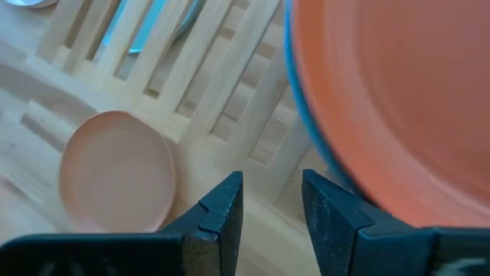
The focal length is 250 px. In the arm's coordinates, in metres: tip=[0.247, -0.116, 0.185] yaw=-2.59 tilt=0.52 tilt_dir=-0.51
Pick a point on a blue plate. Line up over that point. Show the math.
Blue plate: pixel (150, 19)
Spot straight below the gripper: (283, 177)
Offset right in the image: about -0.093 m
Offset up in the image: about 0.108 m
Image right, in the arm's axes = (cos(yaw), sin(yaw)) = (cos(-2.59), sin(-2.59)) = (-0.852, -0.524)
Image up, in the arm's axes = (-sin(yaw), cos(yaw)) = (0.524, -0.852)
Move = offset right * image right + offset up * image up = -0.093 * (-0.852, -0.524) + 0.108 * (0.524, -0.852) = (0.136, -0.043) m
Target = tip + move = (0.247, -0.116) + (0.136, -0.043) = (0.383, -0.159) m
Distance to move = sqrt(0.136^2 + (-0.043)^2) = 0.143 m
Lined up before the move (within 0.02 m)? 0.143 >= 0.02, so no
